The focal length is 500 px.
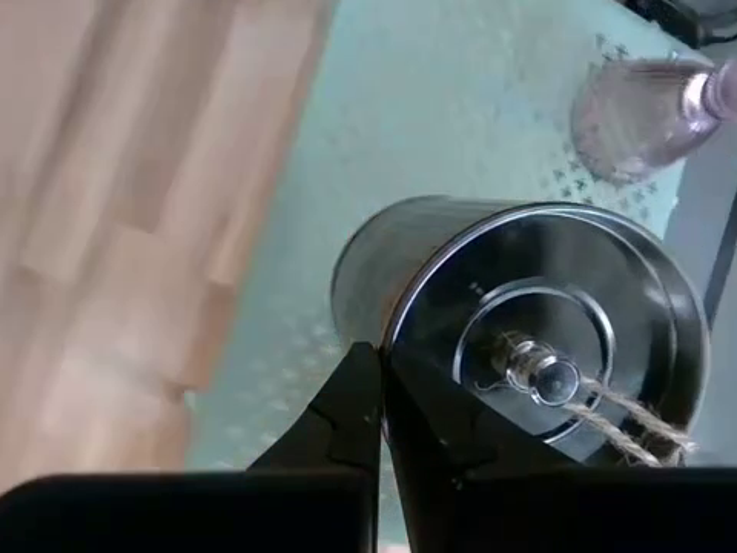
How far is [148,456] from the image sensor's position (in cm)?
35.8

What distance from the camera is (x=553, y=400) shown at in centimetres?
10.5

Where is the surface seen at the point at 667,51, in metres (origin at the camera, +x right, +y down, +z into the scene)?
(0.173, -0.131, 0.296)

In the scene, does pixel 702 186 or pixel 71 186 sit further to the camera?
pixel 702 186

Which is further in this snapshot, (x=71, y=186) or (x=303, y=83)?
(x=303, y=83)

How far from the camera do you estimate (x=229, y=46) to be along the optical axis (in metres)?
0.361

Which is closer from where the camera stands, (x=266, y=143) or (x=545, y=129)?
(x=545, y=129)

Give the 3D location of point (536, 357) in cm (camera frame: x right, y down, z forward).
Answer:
(3.5, 1.7, 10.5)

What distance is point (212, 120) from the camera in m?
0.360

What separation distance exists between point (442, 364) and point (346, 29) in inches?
13.91

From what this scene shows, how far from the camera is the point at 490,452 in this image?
0.204ft

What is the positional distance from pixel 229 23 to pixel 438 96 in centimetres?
17.6

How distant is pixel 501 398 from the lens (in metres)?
0.115

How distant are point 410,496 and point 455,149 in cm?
38.2

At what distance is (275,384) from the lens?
38.7 cm

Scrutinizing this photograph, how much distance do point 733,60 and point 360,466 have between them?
255 millimetres

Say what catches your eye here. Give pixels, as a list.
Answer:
- silvery holder (396, 264)

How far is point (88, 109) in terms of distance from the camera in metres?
0.331
